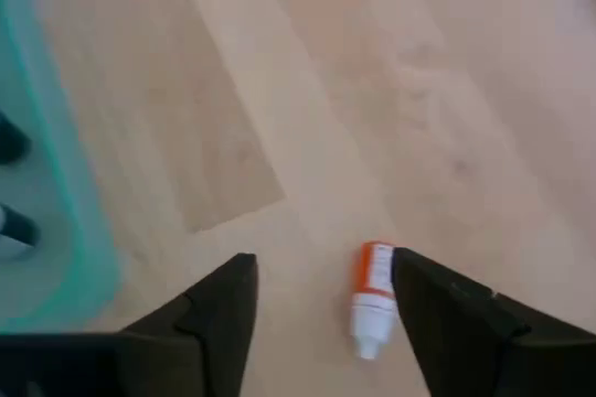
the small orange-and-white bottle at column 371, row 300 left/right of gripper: right
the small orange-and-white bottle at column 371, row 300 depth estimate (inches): 6.1
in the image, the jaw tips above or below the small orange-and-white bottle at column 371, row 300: above
